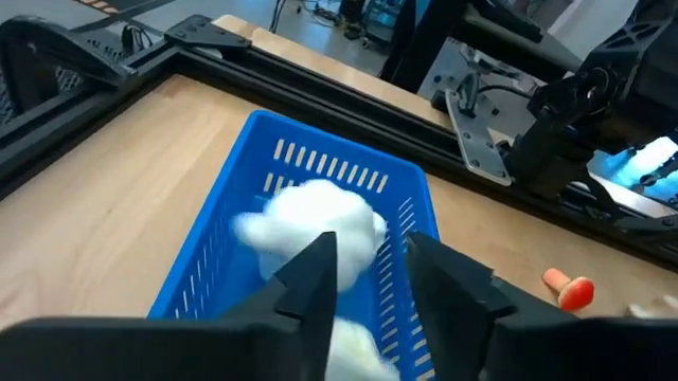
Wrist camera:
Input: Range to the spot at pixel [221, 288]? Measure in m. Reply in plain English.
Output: 0.172m from the camera.
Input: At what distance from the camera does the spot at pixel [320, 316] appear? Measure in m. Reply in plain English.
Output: The depth is 0.076m.
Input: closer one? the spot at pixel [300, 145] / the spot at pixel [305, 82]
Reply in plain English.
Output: That would be the spot at pixel [300, 145].
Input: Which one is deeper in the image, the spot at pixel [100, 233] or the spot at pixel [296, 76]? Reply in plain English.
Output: My answer is the spot at pixel [296, 76].
